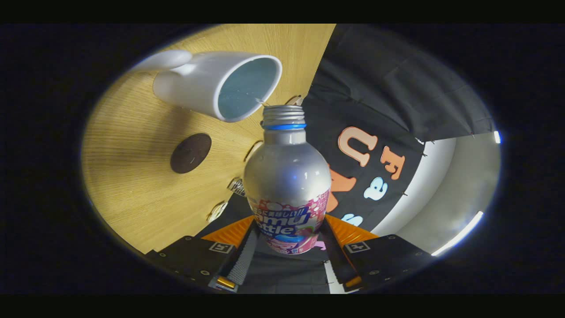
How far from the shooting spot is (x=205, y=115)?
0.641 ft

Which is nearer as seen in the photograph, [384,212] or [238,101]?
[238,101]

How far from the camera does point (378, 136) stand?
0.756m

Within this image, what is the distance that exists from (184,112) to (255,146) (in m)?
0.430

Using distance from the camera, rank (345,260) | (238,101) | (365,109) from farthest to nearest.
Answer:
(365,109)
(238,101)
(345,260)

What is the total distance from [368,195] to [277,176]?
944 millimetres

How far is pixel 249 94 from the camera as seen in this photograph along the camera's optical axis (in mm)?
139

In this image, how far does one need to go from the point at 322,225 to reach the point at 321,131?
2.491ft

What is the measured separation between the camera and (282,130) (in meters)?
0.089

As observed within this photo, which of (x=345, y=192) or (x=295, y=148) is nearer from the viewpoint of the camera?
(x=295, y=148)

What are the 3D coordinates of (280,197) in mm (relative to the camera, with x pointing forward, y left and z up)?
(88, 4, -23)

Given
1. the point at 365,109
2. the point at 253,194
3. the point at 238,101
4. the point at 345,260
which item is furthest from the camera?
the point at 365,109

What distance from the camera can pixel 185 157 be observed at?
209 mm

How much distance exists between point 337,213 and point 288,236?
877mm

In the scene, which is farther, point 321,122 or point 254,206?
point 321,122

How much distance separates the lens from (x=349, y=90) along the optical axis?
650 mm

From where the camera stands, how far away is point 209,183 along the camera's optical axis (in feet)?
1.231

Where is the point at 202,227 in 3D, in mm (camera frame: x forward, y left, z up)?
(520, 383, -329)

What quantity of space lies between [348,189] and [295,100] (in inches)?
26.00

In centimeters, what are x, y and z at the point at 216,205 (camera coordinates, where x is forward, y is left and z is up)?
(56.6, 31.4, -20.8)

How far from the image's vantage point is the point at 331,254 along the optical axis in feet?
0.297

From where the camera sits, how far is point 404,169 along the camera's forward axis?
2.518 ft

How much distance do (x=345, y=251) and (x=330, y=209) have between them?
2.862 feet
